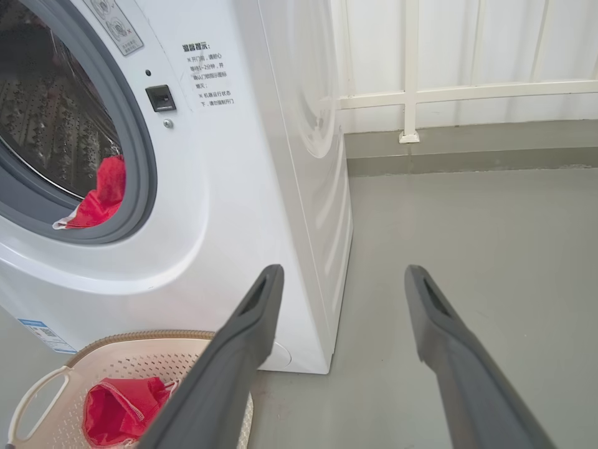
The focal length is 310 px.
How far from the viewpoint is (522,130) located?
1.07m

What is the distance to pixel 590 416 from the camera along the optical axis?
0.37 meters

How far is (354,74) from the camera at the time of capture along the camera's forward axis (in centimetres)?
113.2

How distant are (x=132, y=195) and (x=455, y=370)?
38.6cm

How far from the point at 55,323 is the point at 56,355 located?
18.6 centimetres

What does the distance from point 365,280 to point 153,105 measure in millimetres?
542

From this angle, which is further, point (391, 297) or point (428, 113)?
point (428, 113)

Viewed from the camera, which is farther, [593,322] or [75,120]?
[75,120]

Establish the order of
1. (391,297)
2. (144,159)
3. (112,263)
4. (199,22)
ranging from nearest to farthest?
1. (199,22)
2. (144,159)
3. (112,263)
4. (391,297)

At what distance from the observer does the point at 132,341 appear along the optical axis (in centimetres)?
51.1

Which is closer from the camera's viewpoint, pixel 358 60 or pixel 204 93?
pixel 204 93

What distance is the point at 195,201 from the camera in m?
0.36

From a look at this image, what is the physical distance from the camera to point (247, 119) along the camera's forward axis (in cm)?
27.2

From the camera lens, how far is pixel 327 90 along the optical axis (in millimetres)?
544

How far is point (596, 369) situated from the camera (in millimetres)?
422

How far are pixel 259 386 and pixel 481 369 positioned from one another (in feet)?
1.80

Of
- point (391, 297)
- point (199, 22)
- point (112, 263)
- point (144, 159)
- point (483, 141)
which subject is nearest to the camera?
point (199, 22)

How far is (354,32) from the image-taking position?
1.06 m

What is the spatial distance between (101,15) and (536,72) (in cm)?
121.2

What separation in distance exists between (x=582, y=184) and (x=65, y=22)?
1.20 meters

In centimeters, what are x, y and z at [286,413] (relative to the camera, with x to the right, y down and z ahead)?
(-2.3, 31.3, 48.8)

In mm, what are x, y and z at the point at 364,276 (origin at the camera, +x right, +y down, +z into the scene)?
(154, 124, 711)

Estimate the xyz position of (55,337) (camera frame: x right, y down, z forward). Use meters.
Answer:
(-0.471, 0.219, 0.616)
